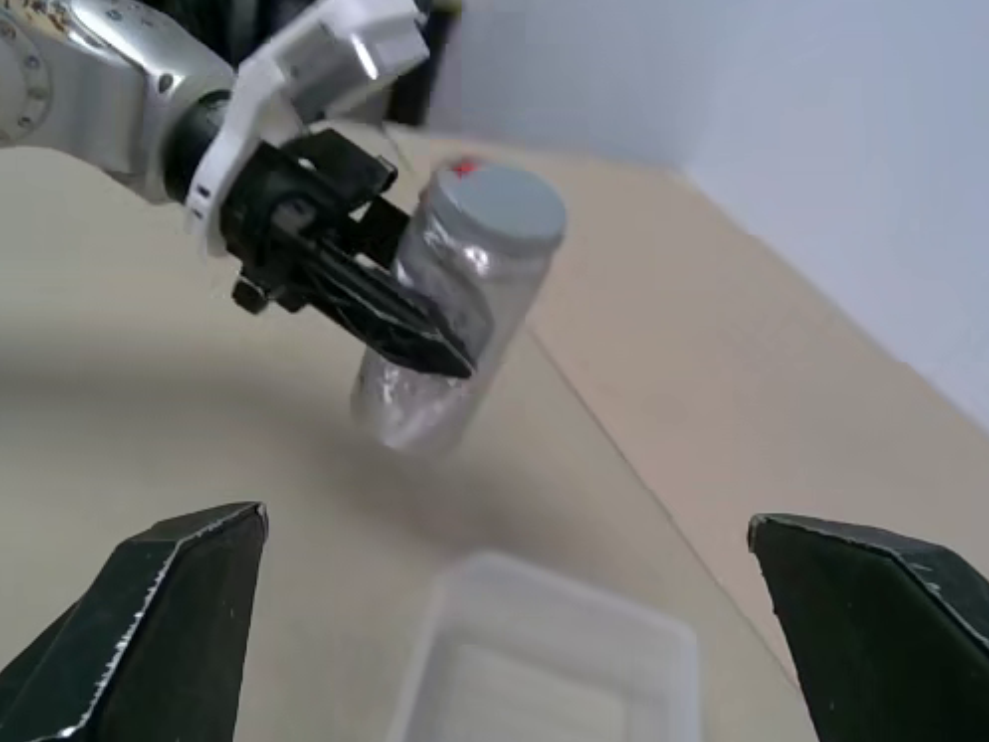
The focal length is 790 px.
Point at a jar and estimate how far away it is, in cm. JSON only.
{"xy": [462, 309], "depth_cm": 28.9}
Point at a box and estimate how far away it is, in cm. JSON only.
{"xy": [554, 725], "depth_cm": 30.6}
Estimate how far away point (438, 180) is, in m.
0.274
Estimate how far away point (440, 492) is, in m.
0.389
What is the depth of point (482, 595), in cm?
34.5
